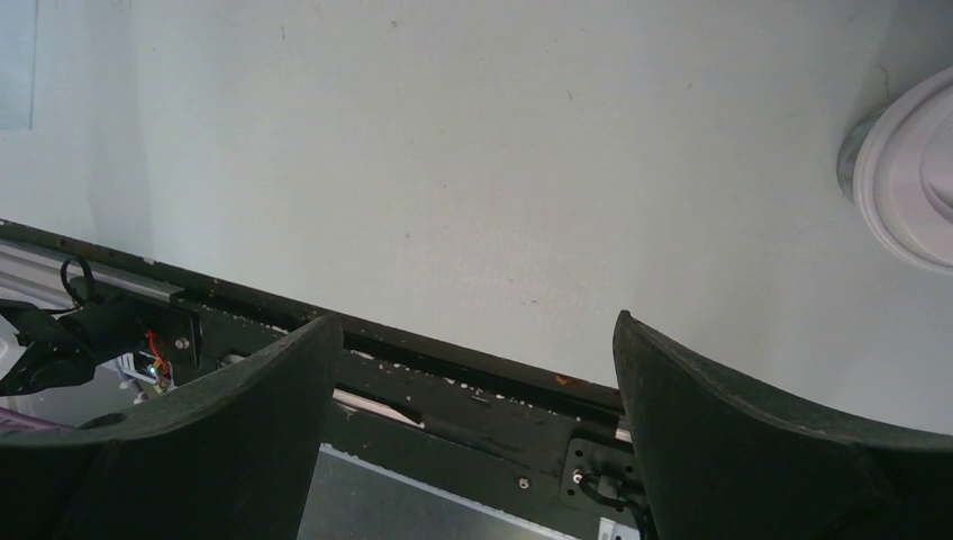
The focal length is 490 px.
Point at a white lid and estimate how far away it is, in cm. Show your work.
Pixel: (905, 158)
Edges: (903, 95), (903, 259)
Span in pixels = 259 - 95 = 164 px
True span ≈ 6.9 cm
Distance from the camera = focal length * true span / span in pixels = 490 * 6.9 / 164 = 20.6 cm
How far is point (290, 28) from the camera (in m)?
0.393
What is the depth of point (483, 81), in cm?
34.9
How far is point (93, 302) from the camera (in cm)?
55.5
